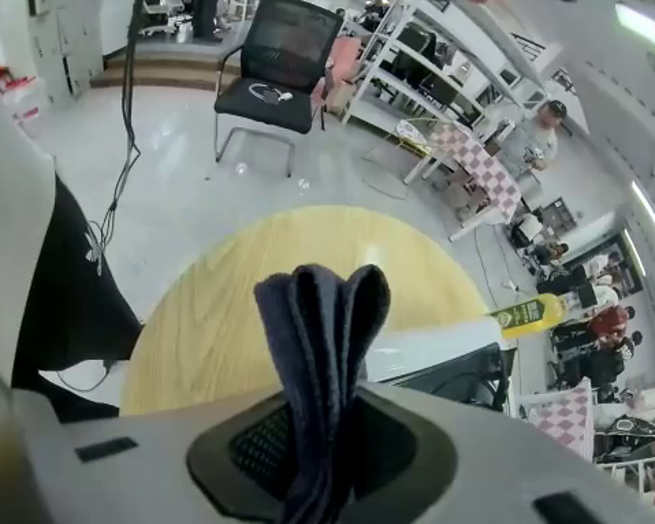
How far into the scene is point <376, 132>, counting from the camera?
About 2.31 m.
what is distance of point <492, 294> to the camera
I'd say 1.84 m.
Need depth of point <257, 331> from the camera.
The depth is 0.18 m.
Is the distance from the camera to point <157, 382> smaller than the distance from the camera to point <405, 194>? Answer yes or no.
Yes
